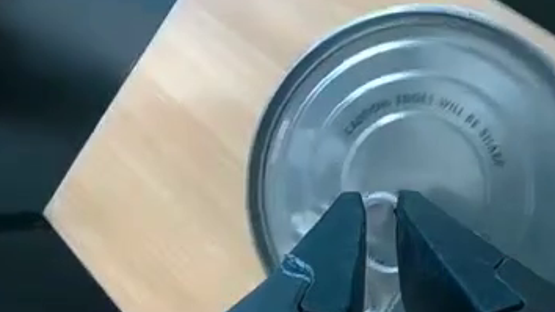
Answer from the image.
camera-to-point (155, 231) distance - 23.4 centimetres.
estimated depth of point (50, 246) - 32.4 centimetres.
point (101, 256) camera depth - 25.0 centimetres.
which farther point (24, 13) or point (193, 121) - Point (24, 13).
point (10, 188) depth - 34.6 centimetres.
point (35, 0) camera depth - 34.7 centimetres.
